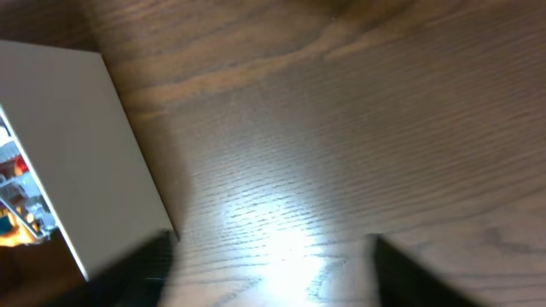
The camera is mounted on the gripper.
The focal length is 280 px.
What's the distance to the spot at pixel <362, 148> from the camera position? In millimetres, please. The camera is 232 mm from the spot at pixel <362, 148>.
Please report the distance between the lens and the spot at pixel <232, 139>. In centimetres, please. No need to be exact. 24 cm.
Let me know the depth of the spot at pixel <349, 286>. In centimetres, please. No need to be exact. 27 cm, roughly.
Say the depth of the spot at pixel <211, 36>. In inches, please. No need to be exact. Approximately 9 in.
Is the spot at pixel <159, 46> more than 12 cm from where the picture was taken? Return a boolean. True
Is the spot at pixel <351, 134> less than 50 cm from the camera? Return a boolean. True
